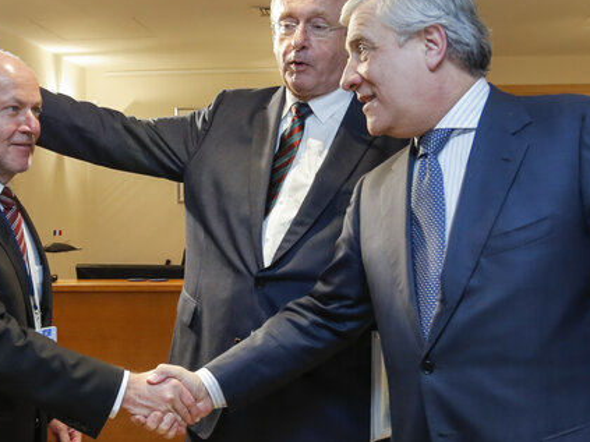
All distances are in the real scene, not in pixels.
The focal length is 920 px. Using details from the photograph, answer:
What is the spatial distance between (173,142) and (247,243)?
0.38 m

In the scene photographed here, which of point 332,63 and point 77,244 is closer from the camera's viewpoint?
point 332,63

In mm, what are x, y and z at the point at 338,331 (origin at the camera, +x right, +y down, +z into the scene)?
(85, 218, 1813)

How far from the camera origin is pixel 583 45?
303 inches

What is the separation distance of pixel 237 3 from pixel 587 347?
518 centimetres

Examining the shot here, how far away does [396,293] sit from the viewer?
1536 mm

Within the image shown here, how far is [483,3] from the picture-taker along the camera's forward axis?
607 cm

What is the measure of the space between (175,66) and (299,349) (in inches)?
299

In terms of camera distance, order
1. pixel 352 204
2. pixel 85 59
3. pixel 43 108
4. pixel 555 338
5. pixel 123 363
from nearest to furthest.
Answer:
pixel 555 338, pixel 352 204, pixel 43 108, pixel 123 363, pixel 85 59

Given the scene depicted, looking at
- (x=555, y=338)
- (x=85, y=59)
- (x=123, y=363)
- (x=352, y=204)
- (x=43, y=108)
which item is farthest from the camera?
(x=85, y=59)

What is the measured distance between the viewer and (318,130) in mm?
2014

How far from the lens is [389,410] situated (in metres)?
1.73

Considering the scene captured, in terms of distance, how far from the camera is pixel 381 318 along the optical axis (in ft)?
5.23

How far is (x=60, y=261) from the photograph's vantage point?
8422 mm

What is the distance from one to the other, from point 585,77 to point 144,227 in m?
4.47

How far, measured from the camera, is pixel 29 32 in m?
7.30

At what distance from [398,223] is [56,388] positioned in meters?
0.76

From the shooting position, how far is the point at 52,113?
2.17 metres

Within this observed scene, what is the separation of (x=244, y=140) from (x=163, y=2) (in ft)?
14.4

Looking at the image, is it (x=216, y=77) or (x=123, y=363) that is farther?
(x=216, y=77)

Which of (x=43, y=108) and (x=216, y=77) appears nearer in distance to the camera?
(x=43, y=108)

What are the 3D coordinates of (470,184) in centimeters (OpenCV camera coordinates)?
(27, -6, 144)

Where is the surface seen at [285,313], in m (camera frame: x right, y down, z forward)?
(-0.02, 0.19, 1.86)
